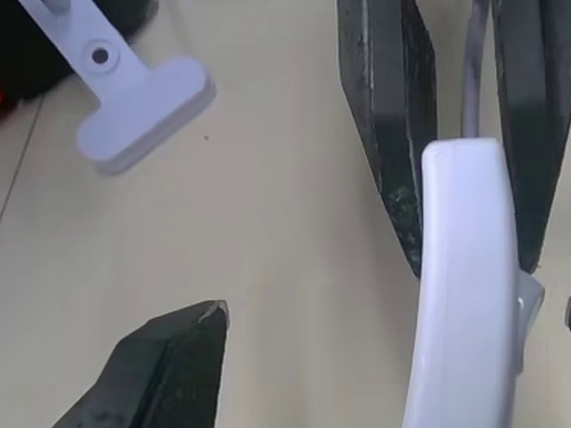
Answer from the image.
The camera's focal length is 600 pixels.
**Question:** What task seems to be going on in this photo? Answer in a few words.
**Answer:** Gripping a white plastic piece

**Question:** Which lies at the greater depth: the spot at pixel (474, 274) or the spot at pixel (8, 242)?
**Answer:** the spot at pixel (8, 242)

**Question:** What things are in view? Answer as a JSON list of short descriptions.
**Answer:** ["white T-shaped plastic piece with a hole", "white curved plastic piece", "dark gripper fingers", "pale surface", "dark object at the top-left corner"]

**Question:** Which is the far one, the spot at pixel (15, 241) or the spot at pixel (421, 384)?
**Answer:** the spot at pixel (15, 241)

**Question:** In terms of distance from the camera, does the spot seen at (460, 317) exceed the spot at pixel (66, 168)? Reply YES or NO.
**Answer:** NO

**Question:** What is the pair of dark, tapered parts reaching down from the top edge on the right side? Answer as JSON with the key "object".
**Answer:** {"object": "gripper fingers"}

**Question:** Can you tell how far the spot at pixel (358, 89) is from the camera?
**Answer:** 11.2 cm

